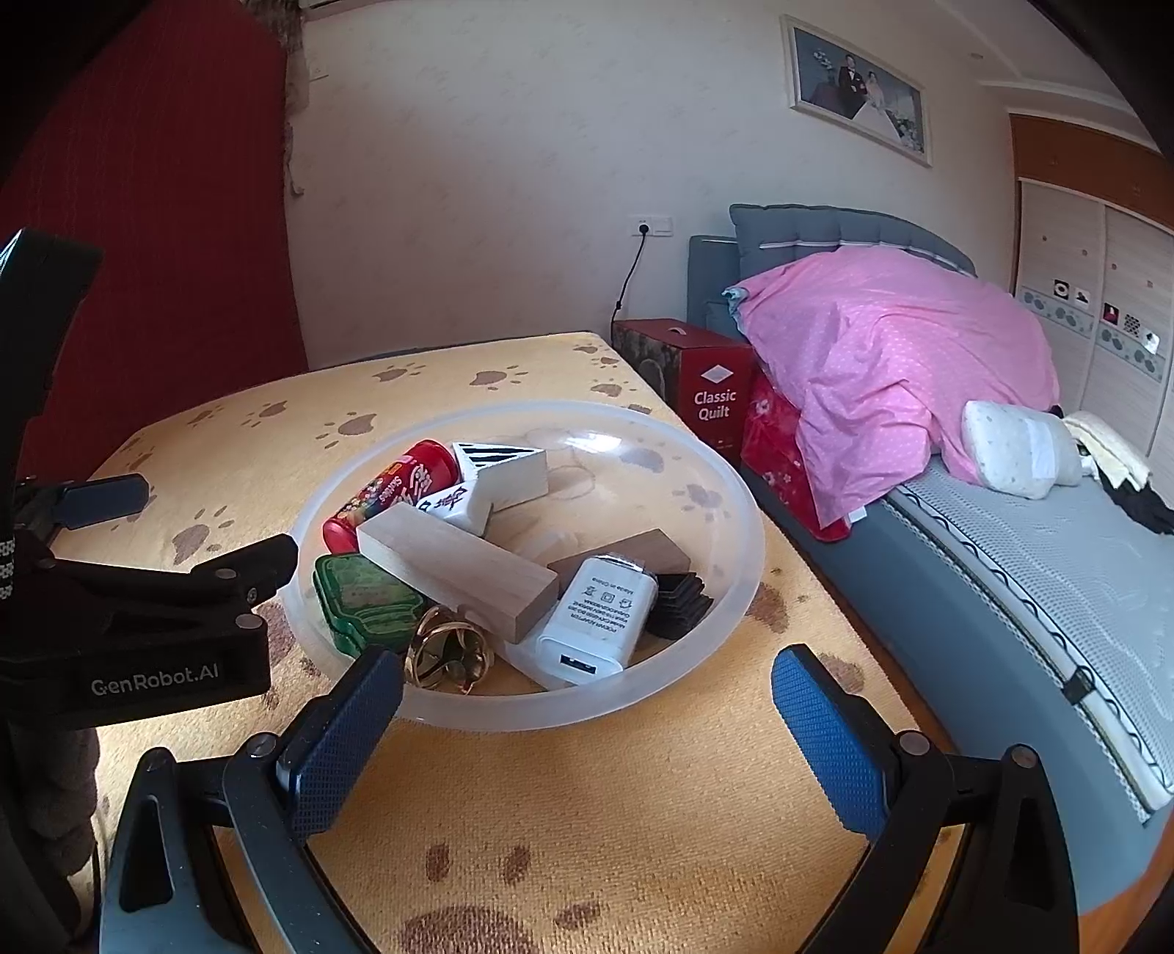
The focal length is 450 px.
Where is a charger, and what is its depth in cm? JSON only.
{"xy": [597, 619], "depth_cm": 14.5}
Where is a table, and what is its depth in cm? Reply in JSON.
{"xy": [660, 807], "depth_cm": 12.3}
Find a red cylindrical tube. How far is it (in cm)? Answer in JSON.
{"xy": [384, 492], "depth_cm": 21.4}
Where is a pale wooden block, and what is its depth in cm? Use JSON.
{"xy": [458, 569], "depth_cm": 16.8}
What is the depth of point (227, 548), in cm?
22.3
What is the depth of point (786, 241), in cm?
137.0
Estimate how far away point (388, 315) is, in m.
1.450
